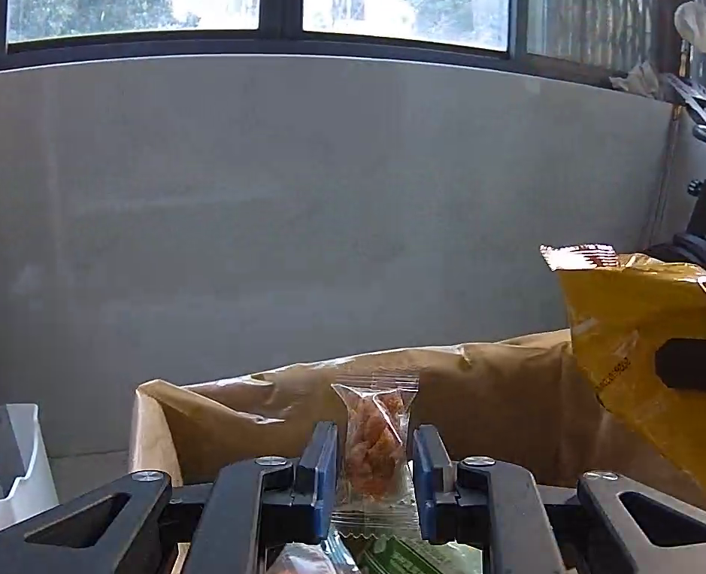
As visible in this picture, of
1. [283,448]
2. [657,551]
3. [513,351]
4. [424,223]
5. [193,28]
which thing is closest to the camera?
[657,551]

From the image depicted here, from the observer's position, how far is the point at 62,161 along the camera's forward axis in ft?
3.643

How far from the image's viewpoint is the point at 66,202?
3.739 ft

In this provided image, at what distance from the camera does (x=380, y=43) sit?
140.9 cm

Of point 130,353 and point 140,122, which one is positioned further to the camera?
point 130,353

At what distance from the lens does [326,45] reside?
1357 mm

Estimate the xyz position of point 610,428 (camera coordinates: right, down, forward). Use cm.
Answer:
(15.9, 8.7, 31.5)

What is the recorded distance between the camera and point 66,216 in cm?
114.9

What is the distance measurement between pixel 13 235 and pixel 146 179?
339 mm

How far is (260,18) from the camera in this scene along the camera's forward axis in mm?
1313

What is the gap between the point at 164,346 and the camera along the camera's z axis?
4.353 ft

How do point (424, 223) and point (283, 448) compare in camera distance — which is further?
point (424, 223)

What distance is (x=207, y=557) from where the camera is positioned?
7.0 cm

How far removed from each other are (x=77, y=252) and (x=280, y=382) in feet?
3.444

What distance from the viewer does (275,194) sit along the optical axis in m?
1.314

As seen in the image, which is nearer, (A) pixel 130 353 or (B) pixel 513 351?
(B) pixel 513 351

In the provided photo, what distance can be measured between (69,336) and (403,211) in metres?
0.894

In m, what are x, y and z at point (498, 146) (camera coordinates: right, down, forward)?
(0.396, -0.388, 1.481)

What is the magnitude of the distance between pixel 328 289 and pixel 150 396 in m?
1.142

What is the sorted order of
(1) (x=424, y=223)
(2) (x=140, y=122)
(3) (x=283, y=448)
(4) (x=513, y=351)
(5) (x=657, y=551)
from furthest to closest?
(1) (x=424, y=223) > (2) (x=140, y=122) > (4) (x=513, y=351) > (3) (x=283, y=448) > (5) (x=657, y=551)

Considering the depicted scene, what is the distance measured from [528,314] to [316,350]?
685 millimetres

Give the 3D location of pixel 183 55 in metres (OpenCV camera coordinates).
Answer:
(-0.404, -0.550, 1.215)

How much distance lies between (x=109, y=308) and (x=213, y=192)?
0.370 meters
